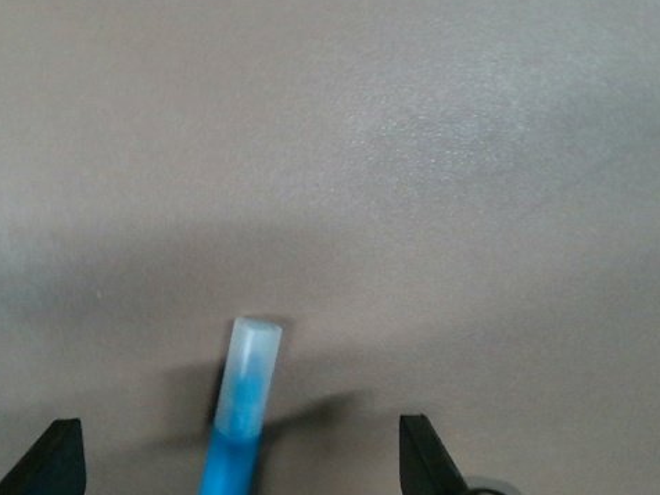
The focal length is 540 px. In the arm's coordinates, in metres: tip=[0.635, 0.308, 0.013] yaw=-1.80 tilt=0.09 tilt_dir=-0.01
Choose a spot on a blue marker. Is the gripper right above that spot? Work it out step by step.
Blue marker: pixel (226, 481)
Going straight down, the gripper lands at: (243, 418)
Gap right in the picture: about -0.005 m
Gap up in the picture: about -0.021 m
Picture right, in the arm's axes = (cos(yaw), sin(yaw)) = (cos(-1.80), sin(-1.80)) = (-0.227, -0.974)
Picture up, in the arm's axes = (-sin(yaw), cos(yaw)) = (0.974, -0.227)
Move = gap right * picture right + gap up * picture up = -0.005 * (-0.227, -0.974) + (-0.021) * (0.974, -0.227) = (-0.019, 0.010) m
Target = tip + move = (0.635, 0.308) + (-0.019, 0.010) = (0.616, 0.318) m
Length of the move = sqrt((-0.019)^2 + 0.010^2) = 0.021 m
Lined up (within 0.02 m)? 0.021 >= 0.02, so no
